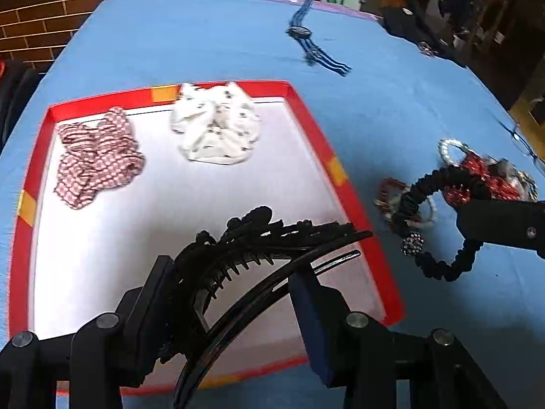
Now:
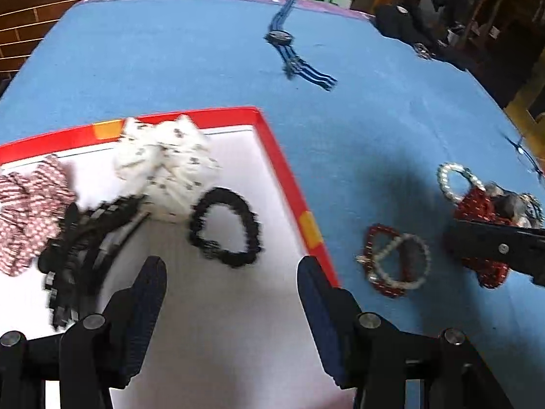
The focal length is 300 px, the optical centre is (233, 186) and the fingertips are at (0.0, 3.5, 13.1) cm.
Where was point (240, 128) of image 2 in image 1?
[273, 100]
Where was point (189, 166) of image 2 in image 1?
[239, 119]
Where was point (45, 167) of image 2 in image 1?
[112, 115]
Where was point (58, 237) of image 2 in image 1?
[127, 169]
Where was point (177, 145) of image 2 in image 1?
[227, 103]
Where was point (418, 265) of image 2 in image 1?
[426, 212]
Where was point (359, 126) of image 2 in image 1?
[370, 104]
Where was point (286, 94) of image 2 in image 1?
[308, 77]
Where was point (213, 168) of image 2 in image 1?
[258, 122]
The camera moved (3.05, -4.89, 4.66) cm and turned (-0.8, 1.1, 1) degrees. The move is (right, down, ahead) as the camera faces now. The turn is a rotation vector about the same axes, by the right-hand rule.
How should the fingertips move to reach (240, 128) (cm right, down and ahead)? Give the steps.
In image 1: (273, 100)
Lens distortion: too large to triangulate
Estimated depth: about 27.9 cm
Right of the camera = (x - centre x) * depth / focal length = (240 - 233) * 27.9 / 300 = 0.7 cm
Down from the camera = (y - centre y) * depth / focal length = (128 - 186) * 27.9 / 300 = -5.4 cm
From the fingertips = (right, down, depth) - fingertips = (0.7, -5.4, 27.9) - (0.0, 3.5, 13.1) = (0.7, -8.9, 14.8) cm
If I closed now, would that point be between the fingertips? no
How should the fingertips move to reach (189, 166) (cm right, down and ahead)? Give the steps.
In image 1: (239, 119)
Lens distortion: small
Without the rotation = (239, 119) rotated by (0.8, -1.1, -1) degrees = (232, 115)
Parallax in y = 115 - 166 = -51 px
Pixels from centre = 115 - 186 = -71 px
Depth = (focal length * move down - pixels from centre * move ahead) / parallax = (300 * (-4.89) - (-71) * 4.66) / (-51) = (-1467 - (-330.86)) / (-51) = -1136.14 / (-51) = 22.3 cm
Right of the camera = (x - centre x) * depth / focal length = (189 - 233) * 22.3 / 300 = -3.3 cm
Down from the camera = (y - centre y) * depth / focal length = (166 - 186) * 22.3 / 300 = -1.5 cm
From the fingertips = (right, down, depth) - fingertips = (-3.3, -1.5, 22.3) - (0.0, 3.5, 13.1) = (-3.3, -5.0, 9.2) cm
If I closed now, would that point be between the fingertips? no
